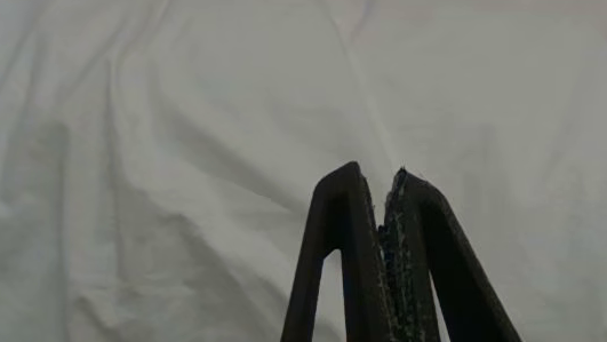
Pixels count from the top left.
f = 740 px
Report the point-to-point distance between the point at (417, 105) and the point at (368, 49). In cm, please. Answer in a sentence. The vector from the point at (417, 105) to the point at (368, 49) has a length of 4.9 cm.
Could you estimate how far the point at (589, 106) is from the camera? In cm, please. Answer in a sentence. The depth of the point at (589, 106) is 40.2 cm.
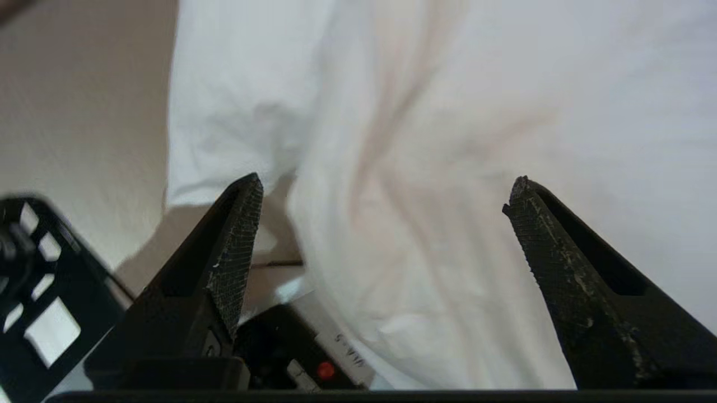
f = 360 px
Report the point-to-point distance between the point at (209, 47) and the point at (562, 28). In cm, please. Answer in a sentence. The vector from the point at (209, 47) to the point at (562, 28) has a length of 30.2 cm.
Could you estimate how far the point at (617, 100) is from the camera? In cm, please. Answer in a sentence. The depth of the point at (617, 100) is 26.3 cm.
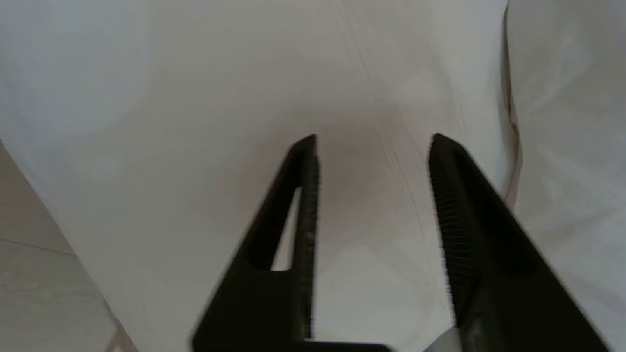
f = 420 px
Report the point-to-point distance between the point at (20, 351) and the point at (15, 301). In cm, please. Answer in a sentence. The vector from the point at (20, 351) to the point at (15, 301) has a length of 9.5 cm.
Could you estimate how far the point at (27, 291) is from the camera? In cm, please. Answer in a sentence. The depth of the point at (27, 291) is 75.1 cm.
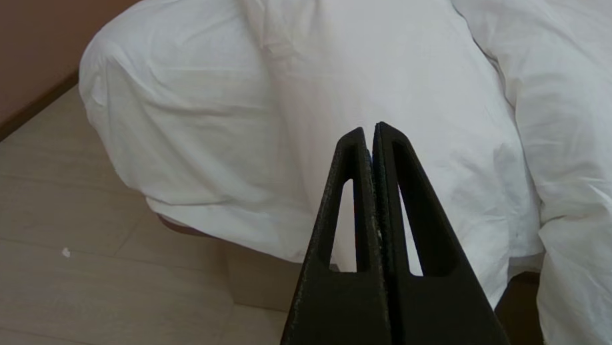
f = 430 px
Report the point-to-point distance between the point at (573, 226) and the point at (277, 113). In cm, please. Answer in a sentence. The vector from the point at (573, 226) to the point at (277, 113) has a length of 31.5 cm.
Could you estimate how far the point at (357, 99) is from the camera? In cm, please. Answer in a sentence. The depth of the point at (357, 99) is 37.6 cm.
